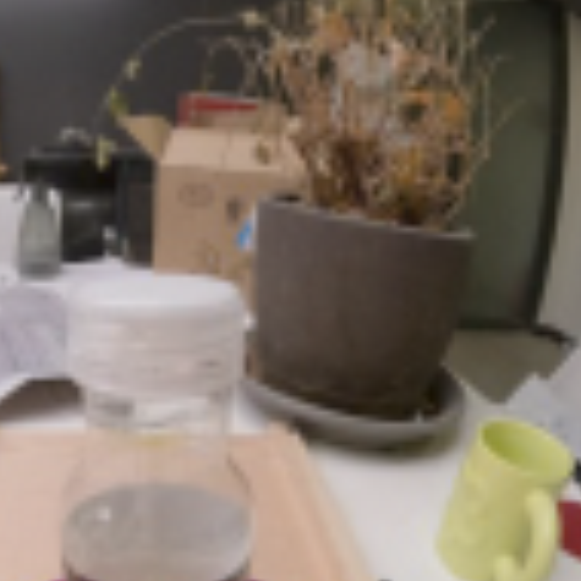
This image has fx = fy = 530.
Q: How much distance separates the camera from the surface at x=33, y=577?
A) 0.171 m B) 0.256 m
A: B
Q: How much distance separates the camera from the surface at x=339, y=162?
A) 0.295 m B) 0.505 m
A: B
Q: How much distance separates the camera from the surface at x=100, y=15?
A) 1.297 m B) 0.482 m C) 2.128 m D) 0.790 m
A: C
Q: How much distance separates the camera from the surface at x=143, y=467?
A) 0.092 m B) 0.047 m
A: A
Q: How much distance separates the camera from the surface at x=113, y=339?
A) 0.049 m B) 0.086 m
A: B
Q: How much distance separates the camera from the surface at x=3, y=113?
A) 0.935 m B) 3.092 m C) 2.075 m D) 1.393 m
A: C
